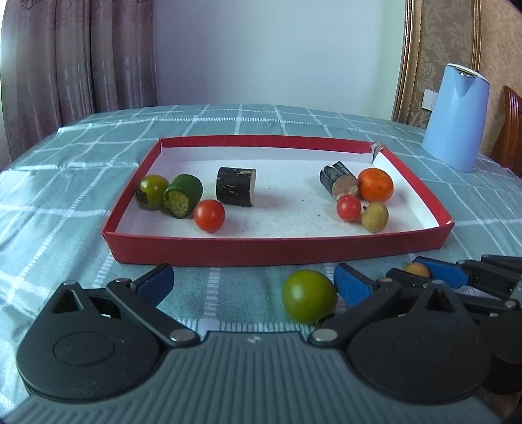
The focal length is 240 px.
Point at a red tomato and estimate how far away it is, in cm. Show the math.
Location: (209, 212)
Edges: (209, 199), (209, 232)
Apparent size = 232 − 199 = 33 px
Real size ≈ 2.8 cm
Distance = focal length × real size / apparent size = 240 × 2.8 / 33 = 20.4 cm
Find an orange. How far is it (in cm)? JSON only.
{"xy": [376, 184], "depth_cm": 24.5}
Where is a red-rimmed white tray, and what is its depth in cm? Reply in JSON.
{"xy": [292, 222], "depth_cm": 22.6}
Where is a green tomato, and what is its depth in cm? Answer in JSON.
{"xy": [309, 293], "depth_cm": 13.3}
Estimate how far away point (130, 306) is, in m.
0.072
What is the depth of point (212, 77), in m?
1.091
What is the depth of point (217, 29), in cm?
94.0
